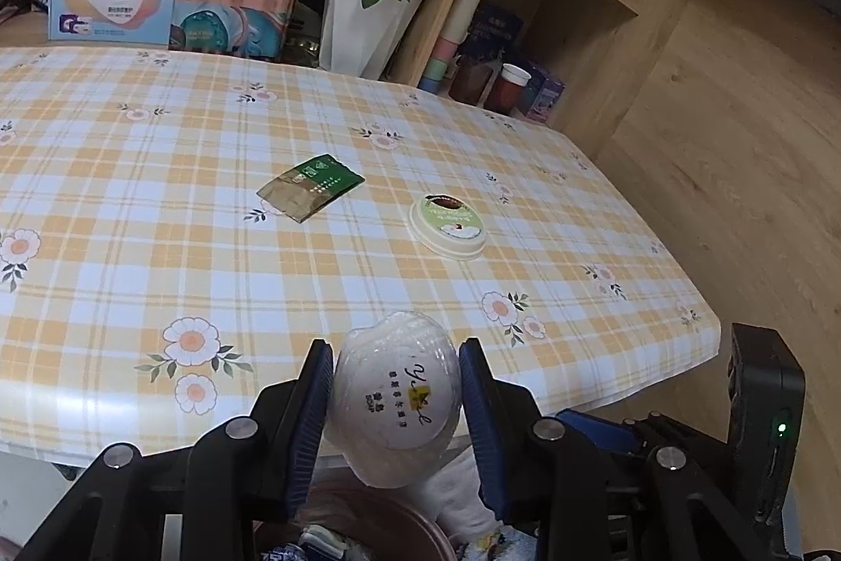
For the round cream lid, is its width over 3.7cm? yes
Tell which is farther away: the brown trash bin or the white plastic-wrapped round packet. The more distant is the brown trash bin.
Which of these two is further from the camera: the checked tablecloth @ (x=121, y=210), the round cream lid? The round cream lid is farther.
